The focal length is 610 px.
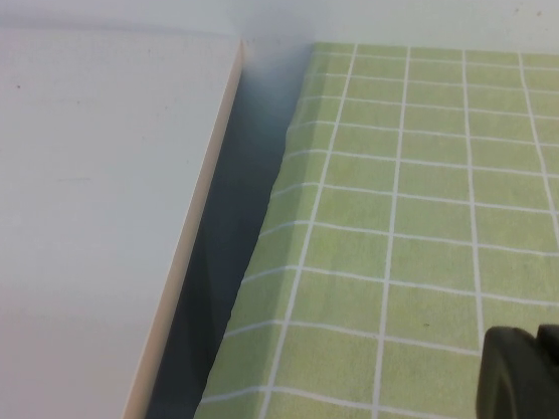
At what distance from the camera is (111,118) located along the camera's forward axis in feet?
1.547

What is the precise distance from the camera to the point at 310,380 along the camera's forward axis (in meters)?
0.272

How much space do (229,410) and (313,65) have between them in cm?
33.8

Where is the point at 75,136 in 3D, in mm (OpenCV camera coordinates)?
(-149, -54, 451)

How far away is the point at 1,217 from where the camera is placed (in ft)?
1.244

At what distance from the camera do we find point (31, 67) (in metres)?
0.535

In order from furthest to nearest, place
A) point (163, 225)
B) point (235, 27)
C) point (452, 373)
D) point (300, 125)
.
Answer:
point (235, 27) > point (300, 125) > point (163, 225) > point (452, 373)

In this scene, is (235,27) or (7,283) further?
(235,27)

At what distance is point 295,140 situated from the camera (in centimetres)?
44.2

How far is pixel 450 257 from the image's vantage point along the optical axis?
13.23 inches

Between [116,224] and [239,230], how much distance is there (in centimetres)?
34.6

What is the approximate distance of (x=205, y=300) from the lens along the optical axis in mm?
751

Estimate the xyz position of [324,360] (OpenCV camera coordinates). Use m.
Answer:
(0.021, 0.070, 0.281)

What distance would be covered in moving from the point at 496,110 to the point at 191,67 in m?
0.258

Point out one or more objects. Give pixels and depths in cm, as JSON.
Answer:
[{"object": "white flat panel", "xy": [73, 221], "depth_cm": 37.6}]

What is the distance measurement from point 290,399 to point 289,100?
1.276 feet

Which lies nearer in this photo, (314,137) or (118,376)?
(118,376)

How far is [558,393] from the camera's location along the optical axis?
0.084 metres
